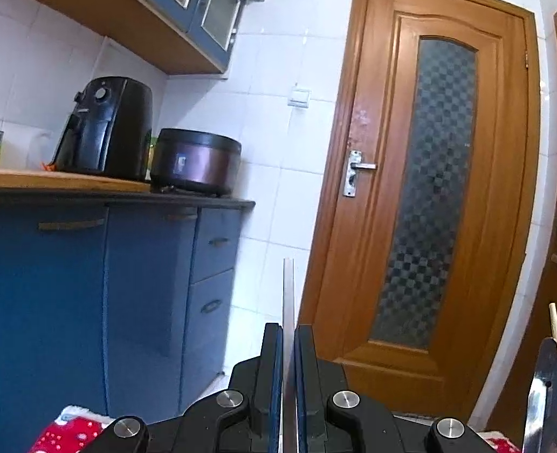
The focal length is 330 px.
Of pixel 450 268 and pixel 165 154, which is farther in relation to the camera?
pixel 450 268

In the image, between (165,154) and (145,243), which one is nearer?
(145,243)

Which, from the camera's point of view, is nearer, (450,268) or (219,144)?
(219,144)

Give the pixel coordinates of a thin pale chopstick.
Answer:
[287, 298]

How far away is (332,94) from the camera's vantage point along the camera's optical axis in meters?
1.253

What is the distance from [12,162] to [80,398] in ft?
2.233

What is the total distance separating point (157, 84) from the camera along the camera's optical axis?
4.441 ft

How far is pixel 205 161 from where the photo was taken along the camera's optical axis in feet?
3.513

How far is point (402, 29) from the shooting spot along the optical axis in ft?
3.822

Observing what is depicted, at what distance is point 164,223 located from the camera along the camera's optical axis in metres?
0.784

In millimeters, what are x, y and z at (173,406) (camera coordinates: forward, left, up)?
(959, 357, -593)

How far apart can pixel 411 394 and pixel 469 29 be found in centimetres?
160.7

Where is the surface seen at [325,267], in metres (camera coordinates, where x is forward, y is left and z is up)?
(1.281, -0.184, -0.159)

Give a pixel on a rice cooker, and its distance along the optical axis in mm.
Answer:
(195, 159), 1060 mm

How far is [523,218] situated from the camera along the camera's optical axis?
107.5 cm

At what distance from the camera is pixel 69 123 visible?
0.699 meters

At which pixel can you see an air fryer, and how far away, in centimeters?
(103,126), 73.7 centimeters

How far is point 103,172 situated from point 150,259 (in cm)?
24.8

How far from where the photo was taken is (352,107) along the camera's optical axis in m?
1.233

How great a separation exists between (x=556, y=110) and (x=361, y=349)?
1.323m

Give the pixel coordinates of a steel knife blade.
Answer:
(542,415)

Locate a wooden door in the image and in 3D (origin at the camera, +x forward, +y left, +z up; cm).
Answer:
[434, 201], at (118.3, -59.7, 10.2)
